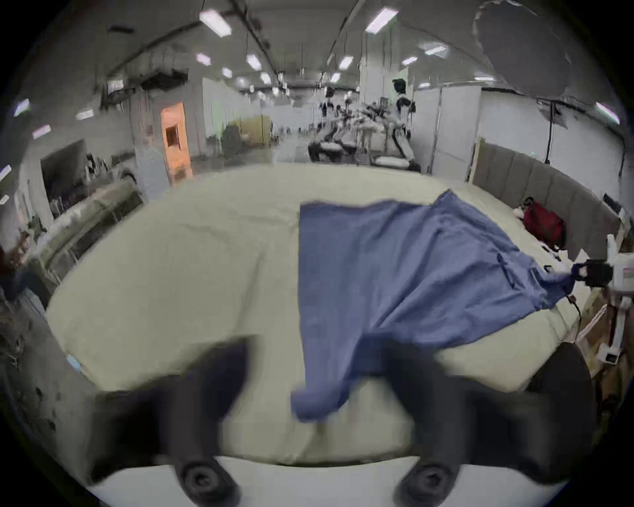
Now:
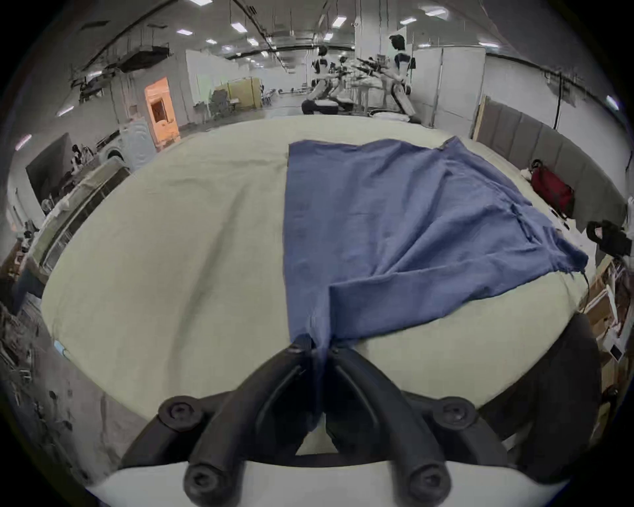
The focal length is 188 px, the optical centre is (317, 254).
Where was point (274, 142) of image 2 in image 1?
[285, 199]
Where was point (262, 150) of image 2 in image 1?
[274, 207]
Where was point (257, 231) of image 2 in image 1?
[276, 294]
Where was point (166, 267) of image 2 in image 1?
[196, 316]
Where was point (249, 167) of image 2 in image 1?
[264, 226]
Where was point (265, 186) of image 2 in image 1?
[280, 249]
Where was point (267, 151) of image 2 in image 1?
[279, 209]
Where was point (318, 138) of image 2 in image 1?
[325, 196]
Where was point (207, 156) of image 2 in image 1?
[223, 204]
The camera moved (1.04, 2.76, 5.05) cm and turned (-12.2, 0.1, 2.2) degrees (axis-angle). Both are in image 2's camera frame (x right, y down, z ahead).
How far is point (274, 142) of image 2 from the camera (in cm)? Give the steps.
In image 1: (285, 199)
Lens distortion: too large to triangulate
Depth by eye ≈ 42.4 cm
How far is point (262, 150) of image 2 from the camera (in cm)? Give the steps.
In image 1: (274, 207)
Lens distortion: too large to triangulate
Depth by eye ≈ 38.1 cm
